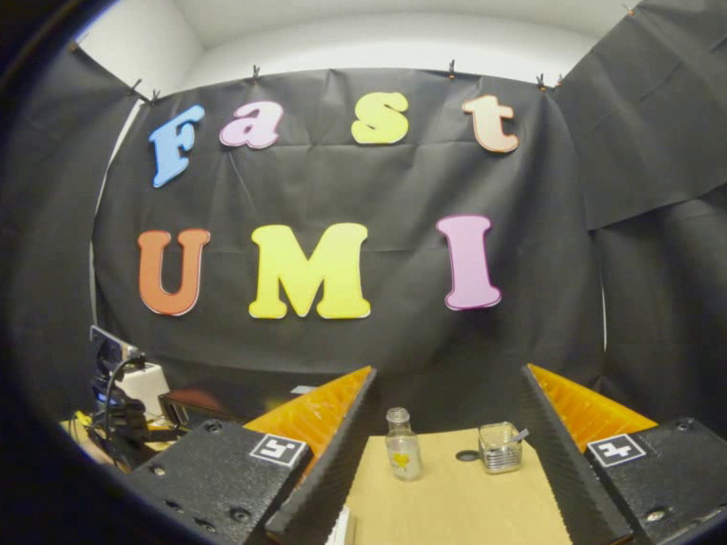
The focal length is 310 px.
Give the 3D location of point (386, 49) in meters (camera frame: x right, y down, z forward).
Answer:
(0.021, -1.182, 1.093)

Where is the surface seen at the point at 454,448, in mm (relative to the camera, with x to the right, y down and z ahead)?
(177, 473, 586)

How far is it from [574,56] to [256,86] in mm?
1725

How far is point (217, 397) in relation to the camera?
0.74 m

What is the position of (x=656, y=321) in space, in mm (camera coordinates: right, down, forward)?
(728, 167, 508)

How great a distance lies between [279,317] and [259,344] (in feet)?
0.35

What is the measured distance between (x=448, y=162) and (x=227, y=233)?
0.72m

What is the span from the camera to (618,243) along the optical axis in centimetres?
64.2

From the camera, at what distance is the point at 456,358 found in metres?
0.80

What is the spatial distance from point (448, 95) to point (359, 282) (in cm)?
82.2

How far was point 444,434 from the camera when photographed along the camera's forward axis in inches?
26.49

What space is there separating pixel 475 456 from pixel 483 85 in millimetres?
1360

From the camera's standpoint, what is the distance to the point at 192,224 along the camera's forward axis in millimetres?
871

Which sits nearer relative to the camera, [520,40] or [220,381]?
[220,381]

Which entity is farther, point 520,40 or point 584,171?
point 520,40

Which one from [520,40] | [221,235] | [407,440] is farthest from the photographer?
[520,40]

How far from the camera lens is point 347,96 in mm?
938

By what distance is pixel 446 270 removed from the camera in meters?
0.82

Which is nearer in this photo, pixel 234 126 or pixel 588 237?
pixel 588 237

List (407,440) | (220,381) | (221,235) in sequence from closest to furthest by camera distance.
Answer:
1. (407,440)
2. (220,381)
3. (221,235)

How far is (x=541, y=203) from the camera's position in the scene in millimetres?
818

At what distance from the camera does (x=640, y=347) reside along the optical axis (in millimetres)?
555

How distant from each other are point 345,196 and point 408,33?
1.20 m
